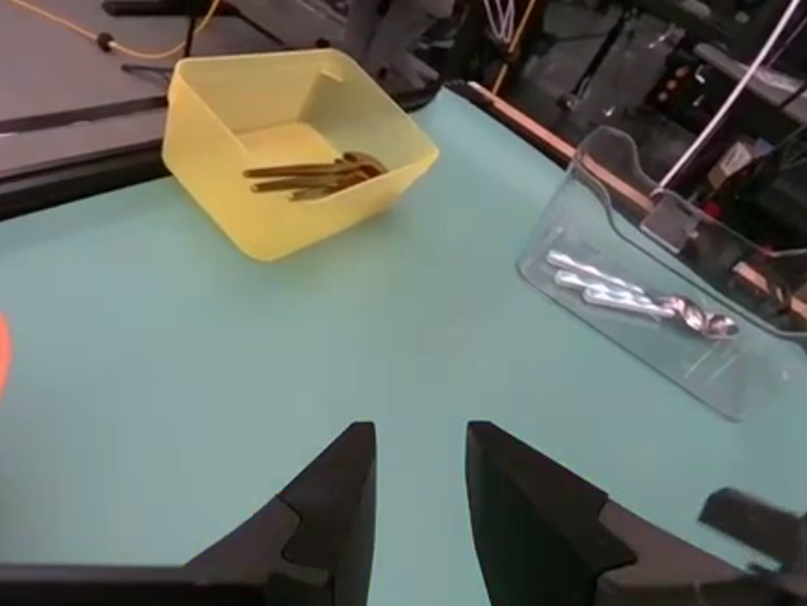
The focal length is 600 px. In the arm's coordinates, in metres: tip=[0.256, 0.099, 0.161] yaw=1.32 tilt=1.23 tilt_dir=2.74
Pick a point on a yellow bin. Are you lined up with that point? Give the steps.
Yellow bin: at (285, 108)
Going straight down, the gripper lands: below the picture
Error right in the picture ≈ -0.031 m
Error up in the picture ≈ 0.429 m
Picture right, in the arm's axes = (cos(yaw), sin(yaw)) = (cos(1.32), sin(1.32)) = (0.248, 0.969)
Picture up, in the arm's axes = (-sin(yaw), cos(yaw)) = (-0.969, 0.248)
Move = error right * picture right + error up * picture up = -0.031 * (0.248, 0.969) + 0.429 * (-0.969, 0.248) = (-0.423, 0.076) m
Target = tip + move = (0.256, 0.099) + (-0.423, 0.076) = (-0.167, 0.175) m
Distance to move = sqrt((-0.423)^2 + 0.076^2) = 0.430 m
Lined up (within 0.02 m)? 0.430 >= 0.02, so no
